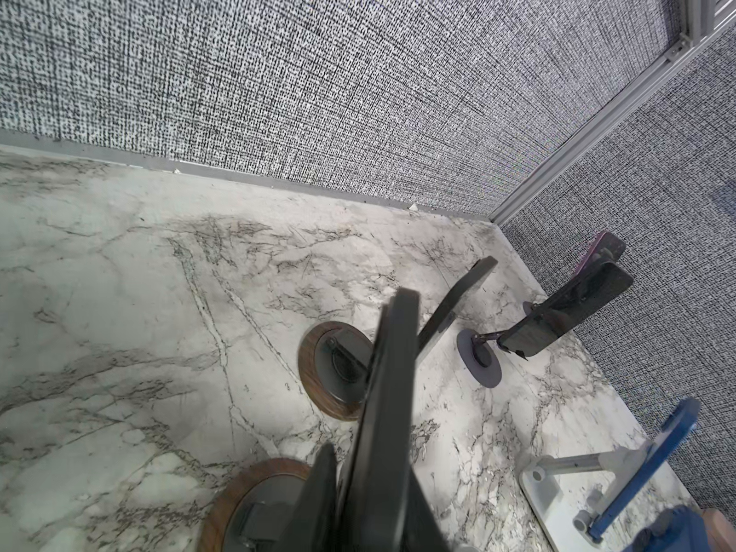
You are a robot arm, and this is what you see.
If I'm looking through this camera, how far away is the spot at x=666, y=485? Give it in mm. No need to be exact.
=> ~556 millimetres
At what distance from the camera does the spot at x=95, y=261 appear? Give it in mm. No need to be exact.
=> ~227 millimetres
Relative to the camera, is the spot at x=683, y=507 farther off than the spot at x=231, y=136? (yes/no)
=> No
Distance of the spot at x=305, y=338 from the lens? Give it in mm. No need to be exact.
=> ~291 millimetres
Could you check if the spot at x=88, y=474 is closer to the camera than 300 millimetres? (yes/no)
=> Yes
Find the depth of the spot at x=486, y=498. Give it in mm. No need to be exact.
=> ~312 millimetres
